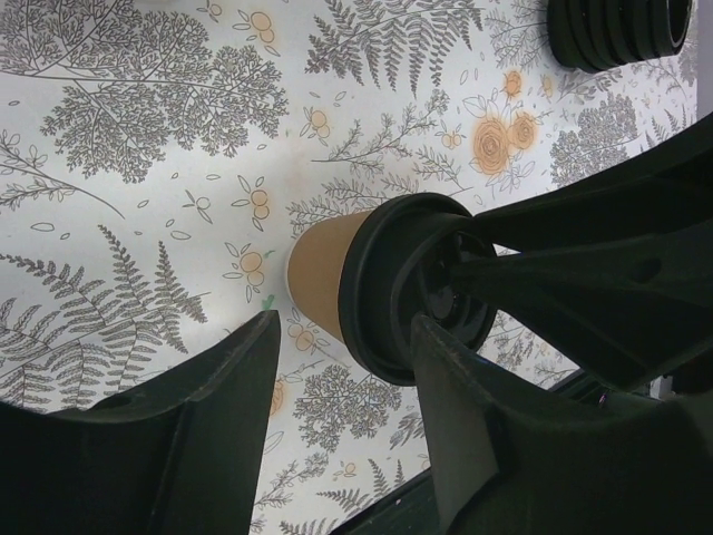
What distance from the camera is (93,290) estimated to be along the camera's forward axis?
0.209 m

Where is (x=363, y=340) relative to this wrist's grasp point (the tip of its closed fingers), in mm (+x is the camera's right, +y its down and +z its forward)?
(8, 11, 34)

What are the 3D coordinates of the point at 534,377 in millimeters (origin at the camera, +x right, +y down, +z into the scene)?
(174, 98, 405)

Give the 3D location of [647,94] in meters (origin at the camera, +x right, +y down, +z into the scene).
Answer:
(0.319, -0.189, 0.459)

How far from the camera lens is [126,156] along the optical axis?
211 mm

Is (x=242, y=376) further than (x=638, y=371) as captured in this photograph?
No

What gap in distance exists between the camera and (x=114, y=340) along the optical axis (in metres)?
0.216

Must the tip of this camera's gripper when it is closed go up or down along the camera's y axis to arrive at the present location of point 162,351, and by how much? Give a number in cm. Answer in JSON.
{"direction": "down", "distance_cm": 2.4}

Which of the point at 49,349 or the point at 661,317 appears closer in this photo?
the point at 661,317

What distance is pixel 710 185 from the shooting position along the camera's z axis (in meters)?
0.137

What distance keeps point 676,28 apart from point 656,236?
0.325 metres

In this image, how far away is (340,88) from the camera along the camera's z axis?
26.8 cm

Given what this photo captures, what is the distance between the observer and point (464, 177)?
33.0 cm

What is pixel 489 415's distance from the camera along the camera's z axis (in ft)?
0.221

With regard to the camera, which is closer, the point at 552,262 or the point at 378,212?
the point at 552,262

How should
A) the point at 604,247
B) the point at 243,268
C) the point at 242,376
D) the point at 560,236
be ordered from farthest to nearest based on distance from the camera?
the point at 243,268 → the point at 560,236 → the point at 604,247 → the point at 242,376

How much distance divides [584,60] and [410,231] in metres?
0.283

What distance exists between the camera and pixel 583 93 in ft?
1.308

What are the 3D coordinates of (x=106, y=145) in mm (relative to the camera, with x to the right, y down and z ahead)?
(-115, -60, 206)

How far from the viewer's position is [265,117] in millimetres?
245

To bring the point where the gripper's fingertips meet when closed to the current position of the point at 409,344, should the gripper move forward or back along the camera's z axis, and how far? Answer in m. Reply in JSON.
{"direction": "forward", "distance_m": 0.035}

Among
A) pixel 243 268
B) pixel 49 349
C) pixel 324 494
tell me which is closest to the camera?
pixel 49 349

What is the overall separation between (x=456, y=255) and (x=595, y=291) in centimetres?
5.9

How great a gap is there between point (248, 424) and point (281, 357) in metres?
0.164

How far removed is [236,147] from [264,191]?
2.8cm

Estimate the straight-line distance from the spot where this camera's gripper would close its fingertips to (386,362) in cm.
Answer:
4.9

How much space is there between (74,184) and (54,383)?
0.095 m
